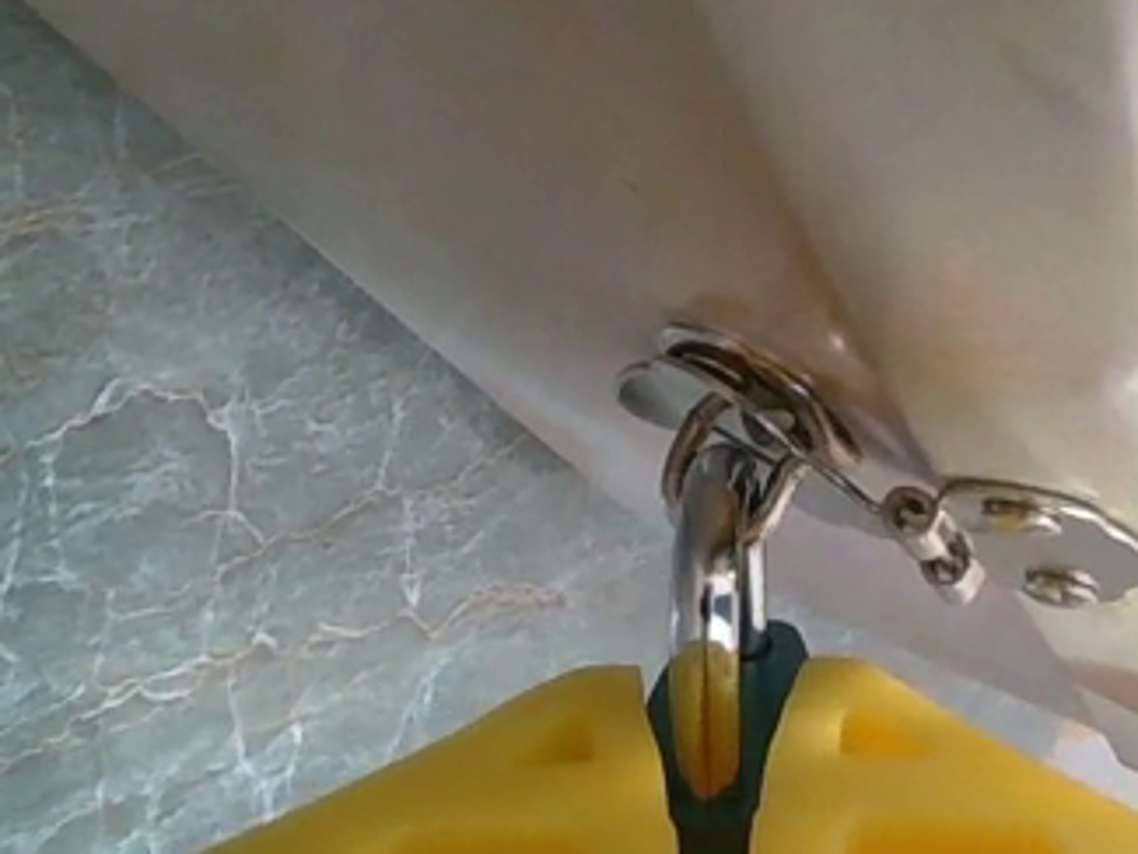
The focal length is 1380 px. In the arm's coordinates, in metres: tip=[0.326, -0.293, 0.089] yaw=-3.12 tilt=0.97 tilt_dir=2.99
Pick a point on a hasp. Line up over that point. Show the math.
Hasp: at (800, 425)
Where the gripper would land: (63, 360)
Gap right in the picture ≈ 0.013 m
Gap up in the picture ≈ 0.019 m (as if seen from straight overhead; perspective puts the point's pixel below the landing spot)
Picture right, in the arm's axes = (cos(yaw), sin(yaw)) = (cos(-3.12), sin(-3.12)) = (-1.000, -0.022)
Picture up, in the arm's axes = (-sin(yaw), cos(yaw)) = (0.022, -1.000)
Move = gap right × picture right + gap up × picture up = 0.013 × (-1.000, -0.022) + 0.019 × (0.022, -1.000) = (-0.013, -0.019) m
Target = tip + move = (0.326, -0.293) + (-0.013, -0.019) = (0.313, -0.312) m
Length of the move = √((-0.013)² + (-0.019)²) = 0.023 m
Already lined up (within 0.02 m)? 0.023 ≥ 0.02, so no
